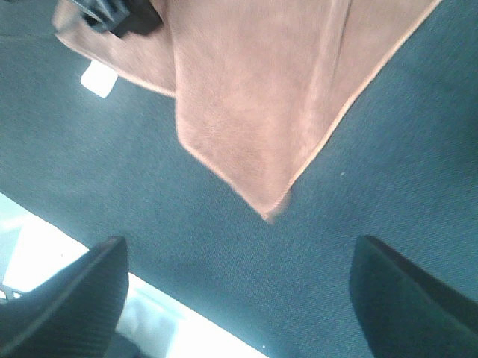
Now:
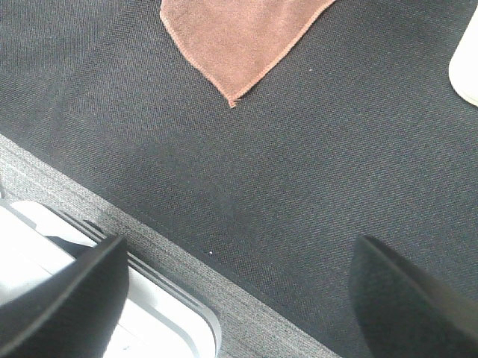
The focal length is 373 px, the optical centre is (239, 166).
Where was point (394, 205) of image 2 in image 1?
hidden
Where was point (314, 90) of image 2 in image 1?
[347, 196]
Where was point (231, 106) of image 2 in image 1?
[264, 216]
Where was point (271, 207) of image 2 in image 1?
[313, 311]
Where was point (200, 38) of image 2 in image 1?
[224, 149]
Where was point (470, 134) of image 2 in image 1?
out of view
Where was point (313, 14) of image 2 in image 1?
[340, 110]
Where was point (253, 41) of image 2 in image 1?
[279, 147]
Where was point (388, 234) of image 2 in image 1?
hidden
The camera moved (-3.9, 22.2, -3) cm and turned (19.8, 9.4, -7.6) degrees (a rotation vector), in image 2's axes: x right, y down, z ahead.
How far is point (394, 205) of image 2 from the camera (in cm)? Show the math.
Same point in image 1: hidden, so can't triangulate
Depth: about 32.1 cm
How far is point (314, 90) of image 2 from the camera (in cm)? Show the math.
Same point in image 1: (347, 196)
Lens distortion: small
Corrected for the turn = (347, 196) rotated by (-19.8, -9.4, 7.6) degrees = (276, 343)
Shift in y = 343 - 90 = 253 px
Pixels from centre = 343 - 166 = 177 px
Depth = (focal length * move down - pixels from centre * move ahead) / shift = (373 * 22.2 - 177 * (-3)) / 253 = (8280.6 - (-531)) / 253 = 8811.6 / 253 = 34.8 cm
